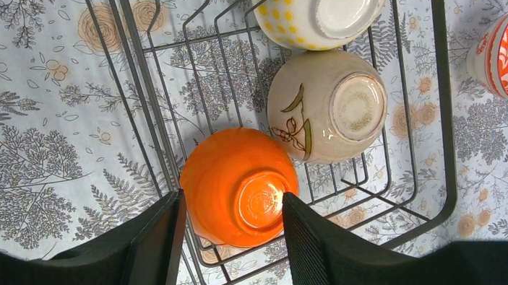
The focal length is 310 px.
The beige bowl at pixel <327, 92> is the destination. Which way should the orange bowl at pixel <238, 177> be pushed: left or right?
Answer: Right.
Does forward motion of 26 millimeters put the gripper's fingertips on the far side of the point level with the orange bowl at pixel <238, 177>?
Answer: Nope.
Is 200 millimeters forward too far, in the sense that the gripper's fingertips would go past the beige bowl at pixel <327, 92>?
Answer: Yep.
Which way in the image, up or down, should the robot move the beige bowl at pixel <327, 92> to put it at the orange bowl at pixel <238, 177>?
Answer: Down.
